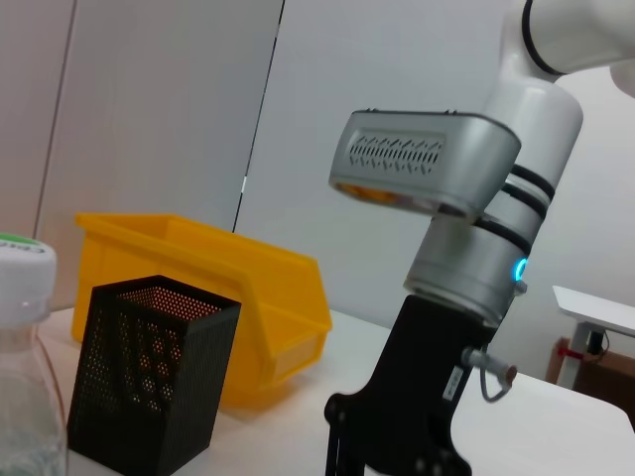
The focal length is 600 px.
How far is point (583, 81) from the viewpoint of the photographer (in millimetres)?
2493

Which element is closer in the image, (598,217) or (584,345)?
(584,345)

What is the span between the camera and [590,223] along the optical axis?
2.522 meters

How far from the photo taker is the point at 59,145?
586mm

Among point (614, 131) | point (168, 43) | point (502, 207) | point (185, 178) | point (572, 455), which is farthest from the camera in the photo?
point (614, 131)

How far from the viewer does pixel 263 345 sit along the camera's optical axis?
1.556ft

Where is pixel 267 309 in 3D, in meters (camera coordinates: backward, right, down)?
(-0.612, -0.044, 0.070)

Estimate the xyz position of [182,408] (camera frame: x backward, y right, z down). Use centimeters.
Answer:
(-38.1, -8.1, 10.5)

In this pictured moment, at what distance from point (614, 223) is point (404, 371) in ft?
8.101

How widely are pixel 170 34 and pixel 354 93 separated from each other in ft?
0.996

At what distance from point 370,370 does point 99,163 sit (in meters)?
0.372

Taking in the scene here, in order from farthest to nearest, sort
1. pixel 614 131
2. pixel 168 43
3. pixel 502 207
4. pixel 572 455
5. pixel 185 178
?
pixel 614 131 > pixel 185 178 > pixel 168 43 > pixel 572 455 > pixel 502 207

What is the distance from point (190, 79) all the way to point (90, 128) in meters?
0.174

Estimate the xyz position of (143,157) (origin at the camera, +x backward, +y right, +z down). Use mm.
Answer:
(-708, -195, -98)

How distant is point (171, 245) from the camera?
50.6cm

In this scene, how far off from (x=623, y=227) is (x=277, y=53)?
2063mm

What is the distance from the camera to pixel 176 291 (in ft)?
1.437

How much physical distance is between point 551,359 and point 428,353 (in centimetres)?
242.3

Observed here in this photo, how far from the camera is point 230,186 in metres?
0.919

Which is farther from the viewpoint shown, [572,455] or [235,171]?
[235,171]

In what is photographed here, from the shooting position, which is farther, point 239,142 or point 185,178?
point 239,142

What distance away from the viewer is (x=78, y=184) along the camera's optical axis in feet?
2.047

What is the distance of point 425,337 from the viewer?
338mm
